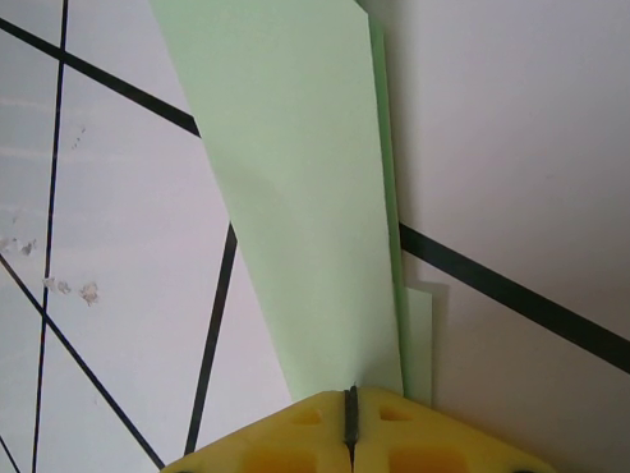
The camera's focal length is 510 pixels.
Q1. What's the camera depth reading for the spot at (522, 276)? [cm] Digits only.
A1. 7.2

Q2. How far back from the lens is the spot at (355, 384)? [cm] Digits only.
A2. 9.5

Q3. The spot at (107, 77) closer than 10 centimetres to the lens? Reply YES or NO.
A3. NO

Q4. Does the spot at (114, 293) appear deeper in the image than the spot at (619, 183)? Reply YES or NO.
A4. YES

